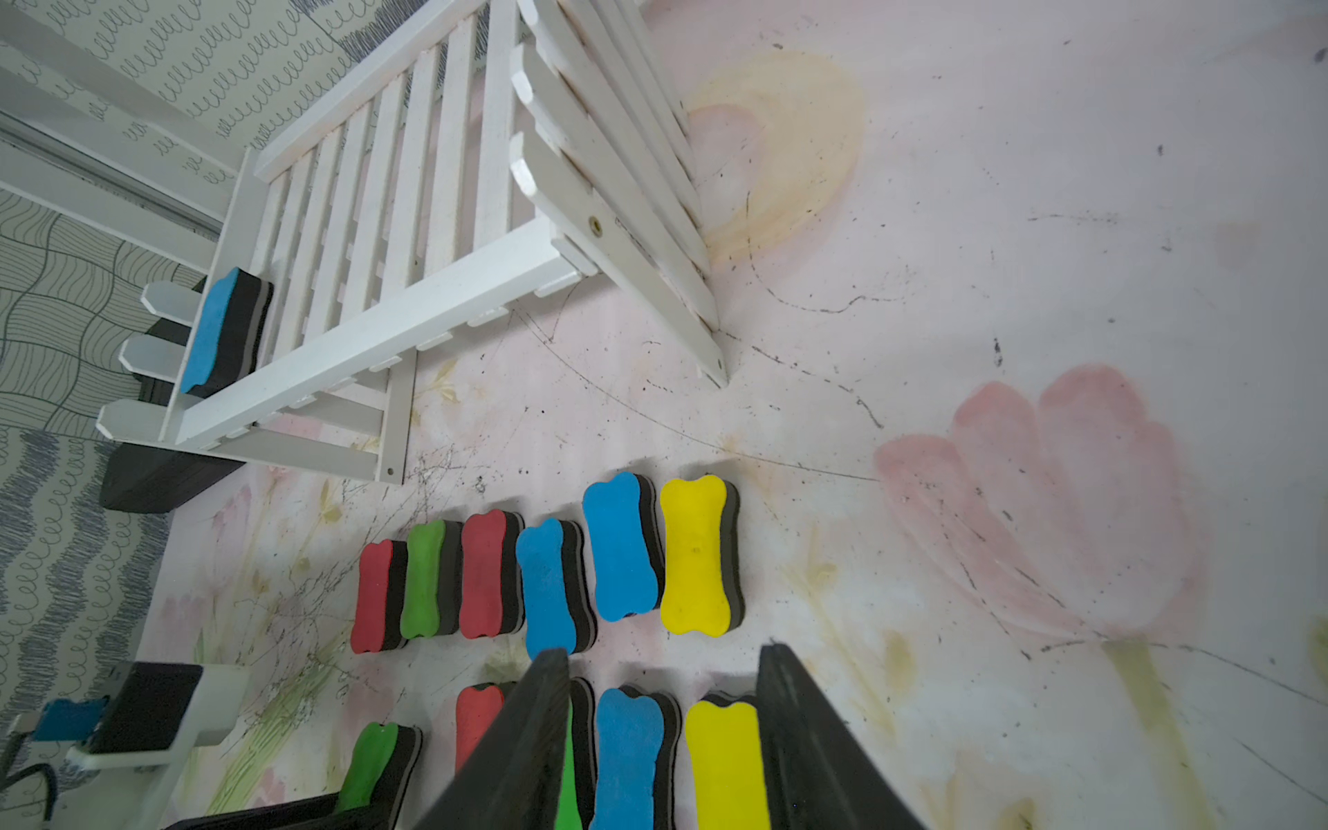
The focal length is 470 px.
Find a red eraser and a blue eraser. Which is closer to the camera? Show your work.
Red eraser: pixel (375, 632), depth ≈ 32.6 cm
Blue eraser: pixel (615, 503), depth ≈ 26.3 cm
Comparison: 26.3 < 32.6
Answer: blue eraser
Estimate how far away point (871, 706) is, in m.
0.20
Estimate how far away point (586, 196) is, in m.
0.15
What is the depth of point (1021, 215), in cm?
22.2
